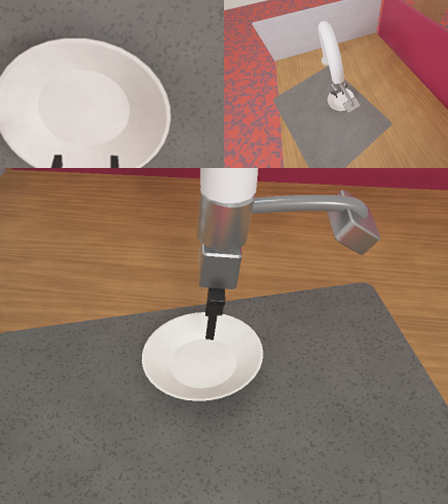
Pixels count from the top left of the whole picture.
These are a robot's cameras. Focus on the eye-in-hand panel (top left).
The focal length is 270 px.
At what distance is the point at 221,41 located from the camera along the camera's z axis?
0.212 meters

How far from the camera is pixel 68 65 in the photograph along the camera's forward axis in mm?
215

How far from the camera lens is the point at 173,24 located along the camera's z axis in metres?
0.206

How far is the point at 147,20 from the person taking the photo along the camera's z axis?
20.5cm

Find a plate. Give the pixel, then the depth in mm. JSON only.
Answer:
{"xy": [82, 109], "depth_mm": 240}

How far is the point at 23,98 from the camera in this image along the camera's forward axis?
0.747 ft

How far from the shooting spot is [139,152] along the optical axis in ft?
0.808

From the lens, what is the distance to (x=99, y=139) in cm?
25.7
